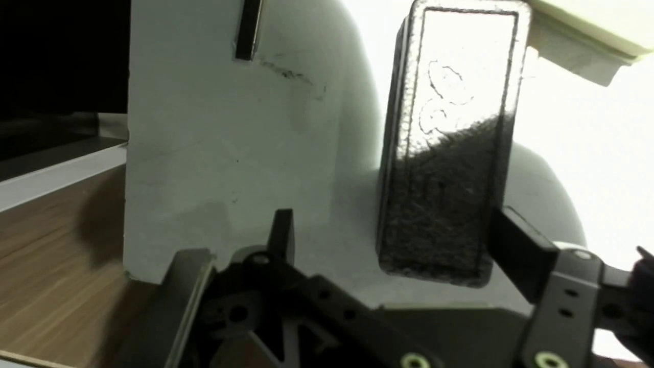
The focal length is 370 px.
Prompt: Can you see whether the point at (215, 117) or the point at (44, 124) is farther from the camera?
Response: the point at (44, 124)

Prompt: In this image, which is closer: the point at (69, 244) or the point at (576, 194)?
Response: the point at (576, 194)

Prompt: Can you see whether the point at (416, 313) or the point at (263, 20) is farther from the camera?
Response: the point at (263, 20)

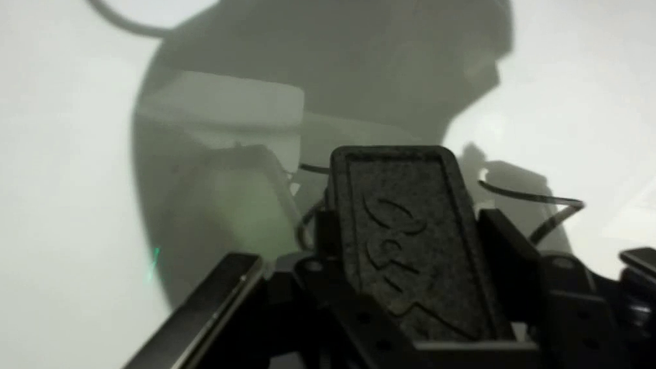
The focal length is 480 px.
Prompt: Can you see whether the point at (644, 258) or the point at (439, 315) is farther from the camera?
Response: the point at (439, 315)

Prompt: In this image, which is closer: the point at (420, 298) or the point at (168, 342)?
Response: the point at (168, 342)

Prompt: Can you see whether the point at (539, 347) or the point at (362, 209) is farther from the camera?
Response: the point at (362, 209)

